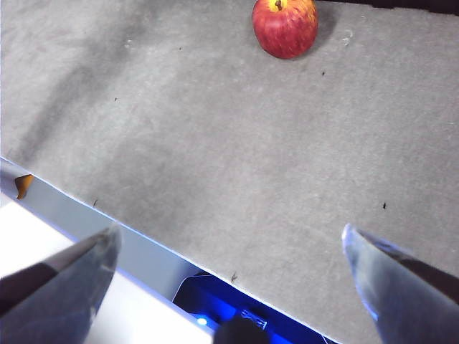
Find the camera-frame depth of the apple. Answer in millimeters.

Approx. 341 mm.

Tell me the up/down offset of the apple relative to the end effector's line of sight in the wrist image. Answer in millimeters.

94 mm up.

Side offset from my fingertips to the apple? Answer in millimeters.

52 mm to the right.

